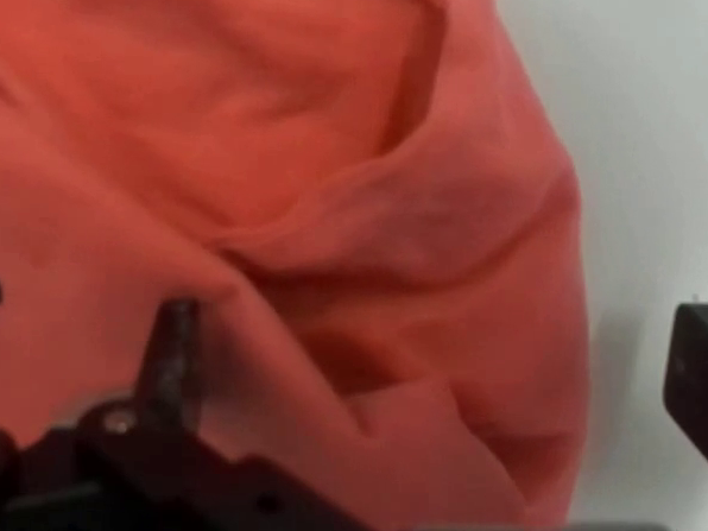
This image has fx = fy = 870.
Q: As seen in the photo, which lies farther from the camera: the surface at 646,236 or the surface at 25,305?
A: the surface at 646,236
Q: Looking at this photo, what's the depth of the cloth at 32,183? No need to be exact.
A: 16 cm
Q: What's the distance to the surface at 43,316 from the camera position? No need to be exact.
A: 16 cm
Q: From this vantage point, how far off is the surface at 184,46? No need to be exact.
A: 17 cm
